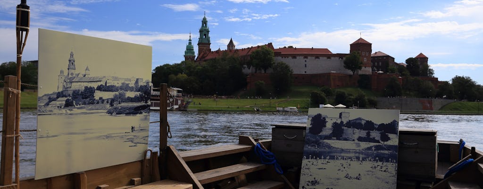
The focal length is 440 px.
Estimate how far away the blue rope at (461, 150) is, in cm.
757.2
